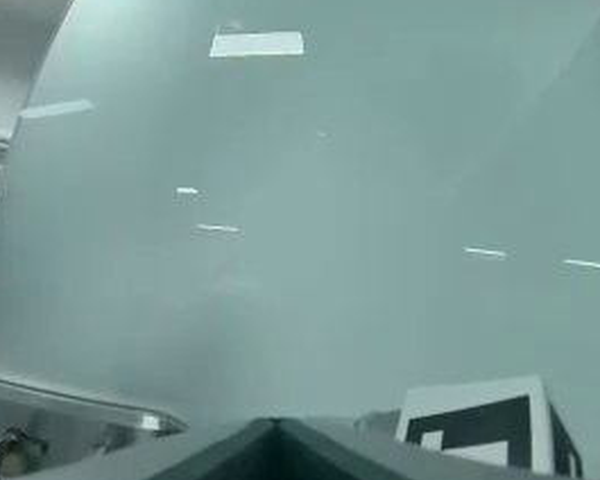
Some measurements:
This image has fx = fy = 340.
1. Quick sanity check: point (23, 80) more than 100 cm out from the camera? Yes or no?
Yes.
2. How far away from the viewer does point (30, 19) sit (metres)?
2.145 m.
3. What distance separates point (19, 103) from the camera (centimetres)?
216.3 cm.
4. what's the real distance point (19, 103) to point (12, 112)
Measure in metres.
0.098 m.
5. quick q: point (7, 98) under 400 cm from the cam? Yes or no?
Yes.
